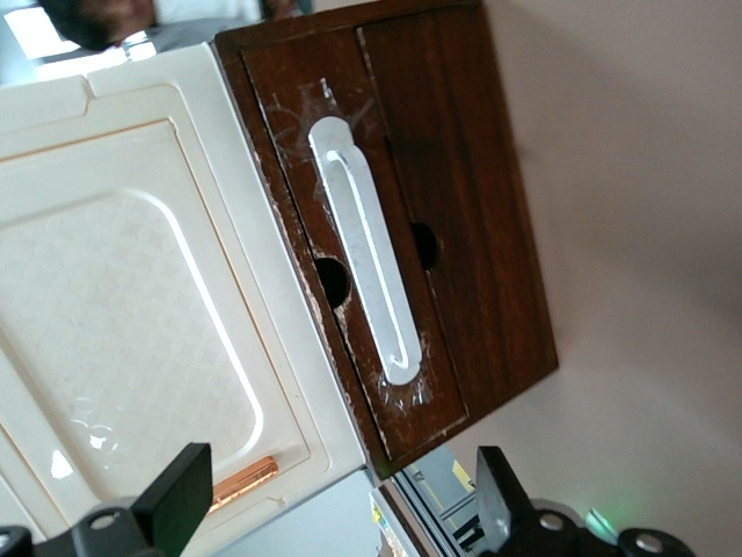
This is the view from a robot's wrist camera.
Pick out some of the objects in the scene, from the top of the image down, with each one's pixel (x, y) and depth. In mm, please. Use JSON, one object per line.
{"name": "dark brown wooden drawer", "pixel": [416, 85], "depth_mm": 332}
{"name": "white cabinet", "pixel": [152, 303], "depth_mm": 297}

